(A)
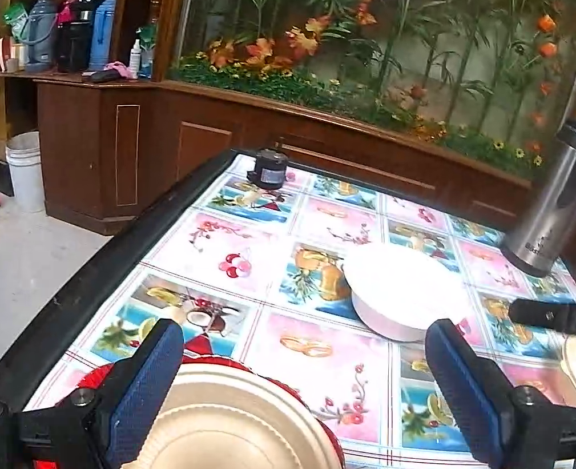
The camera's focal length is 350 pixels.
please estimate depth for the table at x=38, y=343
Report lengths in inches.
10.1
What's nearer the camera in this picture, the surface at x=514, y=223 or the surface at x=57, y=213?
surface at x=514, y=223
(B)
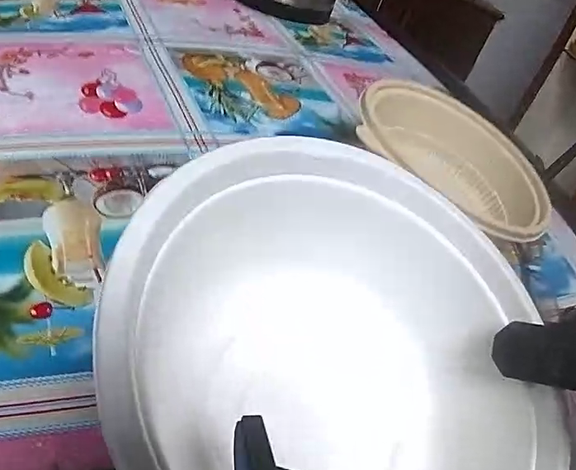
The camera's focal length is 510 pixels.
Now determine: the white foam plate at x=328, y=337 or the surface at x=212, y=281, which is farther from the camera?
white foam plate at x=328, y=337
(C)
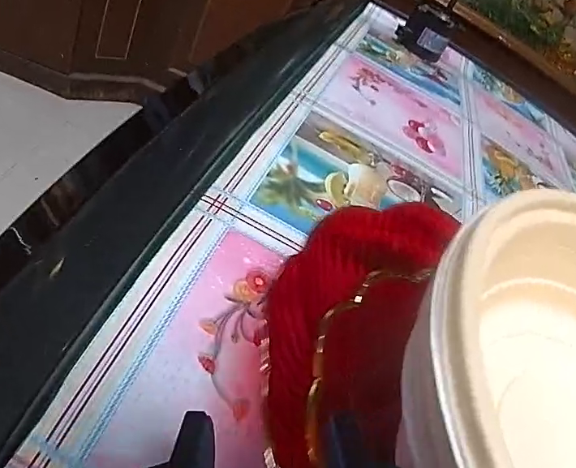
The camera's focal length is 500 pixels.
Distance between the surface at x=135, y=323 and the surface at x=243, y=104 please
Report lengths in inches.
7.0
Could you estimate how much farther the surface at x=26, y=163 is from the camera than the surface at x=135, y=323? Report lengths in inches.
40.9
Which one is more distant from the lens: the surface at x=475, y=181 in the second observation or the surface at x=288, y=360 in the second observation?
surface at x=475, y=181 in the second observation
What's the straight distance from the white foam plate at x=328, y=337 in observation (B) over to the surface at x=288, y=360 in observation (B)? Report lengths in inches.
0.7
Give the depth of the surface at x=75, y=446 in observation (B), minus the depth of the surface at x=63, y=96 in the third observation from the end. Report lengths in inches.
-41.5
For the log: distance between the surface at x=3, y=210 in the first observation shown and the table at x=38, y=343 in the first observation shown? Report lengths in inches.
72.2
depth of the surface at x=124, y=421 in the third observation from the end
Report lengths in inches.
2.7
